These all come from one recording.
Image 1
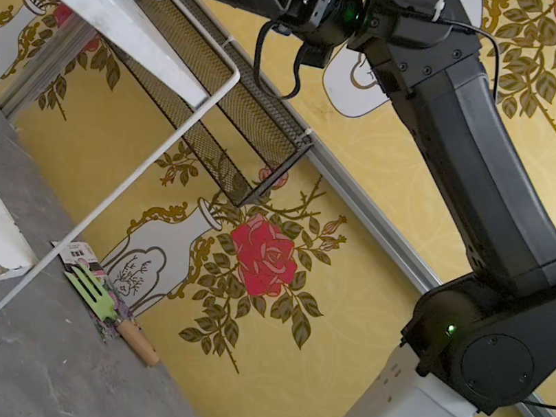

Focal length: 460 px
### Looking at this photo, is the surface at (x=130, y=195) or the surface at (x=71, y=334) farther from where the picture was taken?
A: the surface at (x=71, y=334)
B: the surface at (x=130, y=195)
B

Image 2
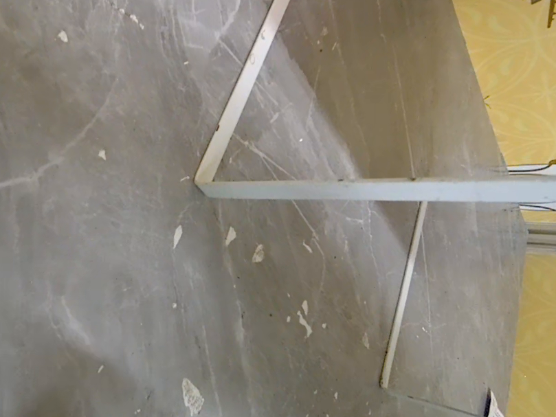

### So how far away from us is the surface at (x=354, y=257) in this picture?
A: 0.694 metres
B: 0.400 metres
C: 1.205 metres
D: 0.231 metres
B

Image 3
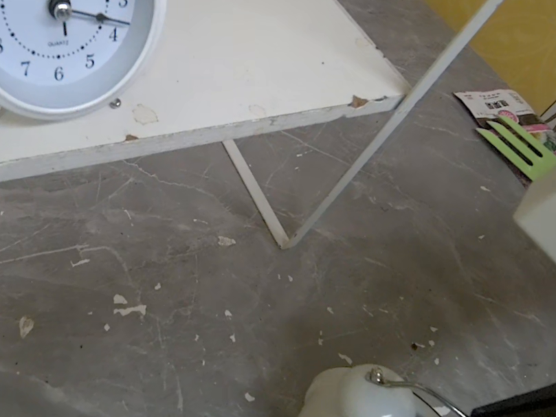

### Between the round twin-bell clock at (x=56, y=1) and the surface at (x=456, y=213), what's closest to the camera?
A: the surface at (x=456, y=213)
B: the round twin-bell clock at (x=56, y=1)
B

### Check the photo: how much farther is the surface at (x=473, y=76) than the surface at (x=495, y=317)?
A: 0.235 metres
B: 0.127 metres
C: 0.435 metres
A

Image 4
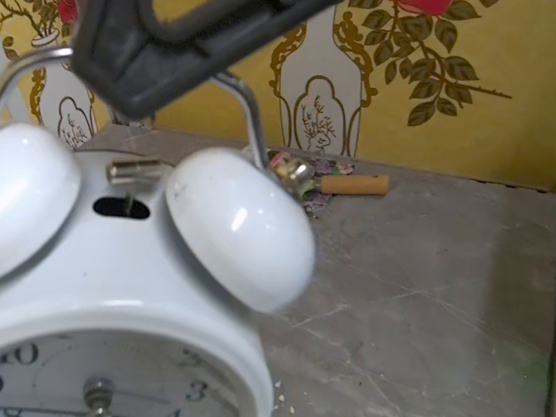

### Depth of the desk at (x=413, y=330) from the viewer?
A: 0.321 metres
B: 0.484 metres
B

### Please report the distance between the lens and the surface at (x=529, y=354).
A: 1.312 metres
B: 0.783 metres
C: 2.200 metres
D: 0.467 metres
D

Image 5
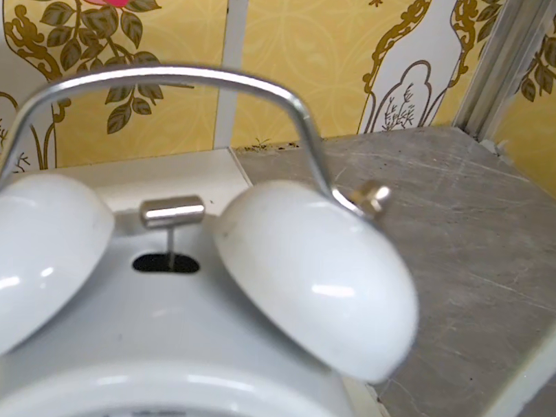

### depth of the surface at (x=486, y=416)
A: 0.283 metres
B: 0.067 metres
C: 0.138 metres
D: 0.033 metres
C

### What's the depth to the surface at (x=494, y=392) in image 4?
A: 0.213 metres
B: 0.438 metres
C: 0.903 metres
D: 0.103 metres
B

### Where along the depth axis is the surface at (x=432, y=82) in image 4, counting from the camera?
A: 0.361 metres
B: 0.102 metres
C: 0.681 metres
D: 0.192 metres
C

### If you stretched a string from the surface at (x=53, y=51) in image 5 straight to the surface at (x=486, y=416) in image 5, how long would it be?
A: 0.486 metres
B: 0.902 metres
A

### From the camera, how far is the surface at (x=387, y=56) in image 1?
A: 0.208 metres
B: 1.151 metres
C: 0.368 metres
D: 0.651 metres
C

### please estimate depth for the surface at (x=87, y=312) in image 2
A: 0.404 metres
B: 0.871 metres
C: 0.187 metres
C

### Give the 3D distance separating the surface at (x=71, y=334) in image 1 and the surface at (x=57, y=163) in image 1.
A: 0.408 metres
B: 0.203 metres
A

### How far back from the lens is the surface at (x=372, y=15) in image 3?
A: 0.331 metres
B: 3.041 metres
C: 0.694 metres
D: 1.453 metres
C

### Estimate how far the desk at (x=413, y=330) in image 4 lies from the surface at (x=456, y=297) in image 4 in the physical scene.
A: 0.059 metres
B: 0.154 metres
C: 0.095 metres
A

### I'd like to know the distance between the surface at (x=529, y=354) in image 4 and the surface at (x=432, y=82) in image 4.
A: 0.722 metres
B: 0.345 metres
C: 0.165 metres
B

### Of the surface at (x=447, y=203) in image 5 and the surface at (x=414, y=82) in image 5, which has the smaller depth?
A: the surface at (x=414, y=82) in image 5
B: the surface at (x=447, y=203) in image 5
B

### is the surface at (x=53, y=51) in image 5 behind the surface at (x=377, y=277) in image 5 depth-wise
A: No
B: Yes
B

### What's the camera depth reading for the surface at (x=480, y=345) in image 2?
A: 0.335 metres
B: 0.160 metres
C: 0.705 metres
C

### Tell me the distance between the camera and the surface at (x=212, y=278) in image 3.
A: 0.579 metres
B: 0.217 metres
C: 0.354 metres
C

